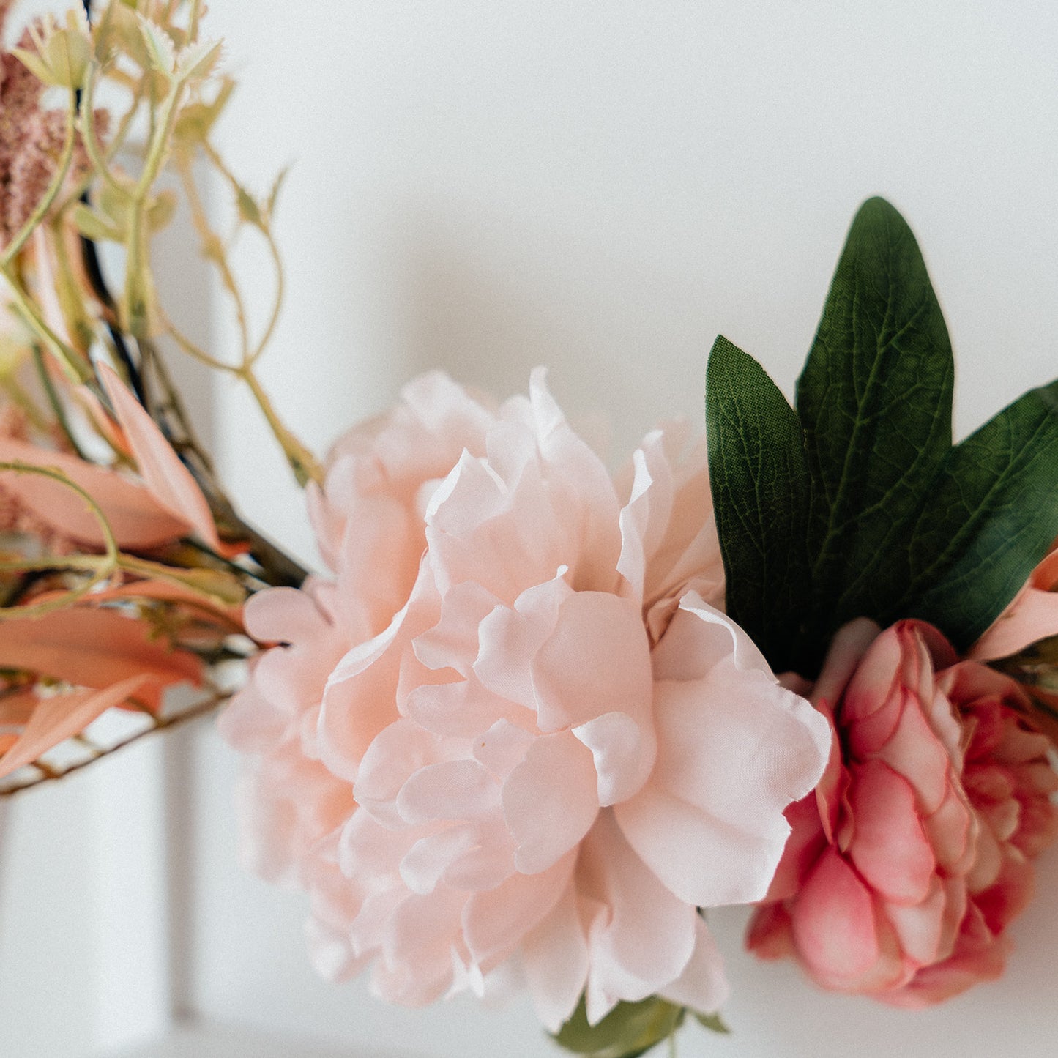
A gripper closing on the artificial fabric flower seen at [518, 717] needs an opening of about 10 centimetres.
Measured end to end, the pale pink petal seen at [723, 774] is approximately 4 centimetres.
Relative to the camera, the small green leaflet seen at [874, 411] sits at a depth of 25 centimetres.
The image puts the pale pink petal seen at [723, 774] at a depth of 23 centimetres.
